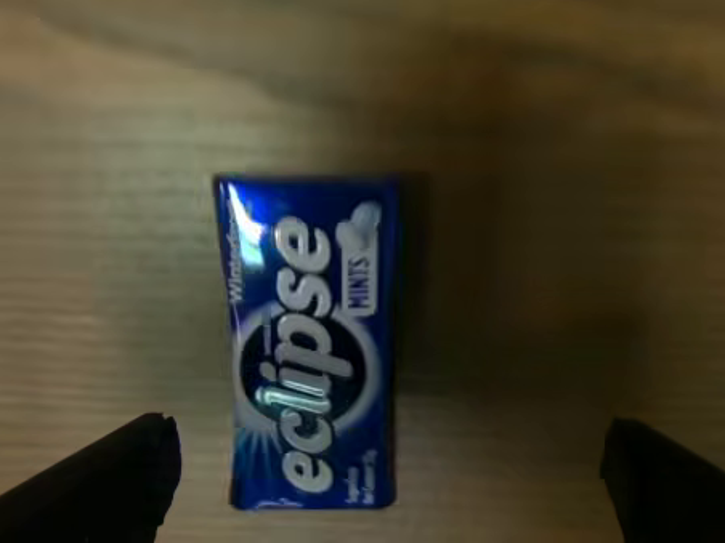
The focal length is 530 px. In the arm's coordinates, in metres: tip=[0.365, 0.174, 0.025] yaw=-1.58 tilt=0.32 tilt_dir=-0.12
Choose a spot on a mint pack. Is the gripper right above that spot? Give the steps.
Mint pack: pixel (313, 366)
Where the gripper would land: (396, 381)
Gap right in the image ≈ -0.018 m
Gap up in the image ≈ 0.004 m
Image right, in the arm's axes = (cos(yaw), sin(yaw)) = (cos(-1.58), sin(-1.58)) = (-0.009, -1.000)
Image up, in the arm's axes = (-sin(yaw), cos(yaw)) = (1.000, -0.009)
Move = gap right × image right + gap up × image up = -0.018 × (-0.009, -1.000) + 0.004 × (1.000, -0.009) = (0.004, 0.018) m
Goal = tip + move = (0.365, 0.174) + (0.004, 0.018) = (0.369, 0.192) m
Length of the move = √(0.004² + 0.018²) = 0.018 m
Lined up (within 0.02 m)? 0.018 < 0.02, so yes
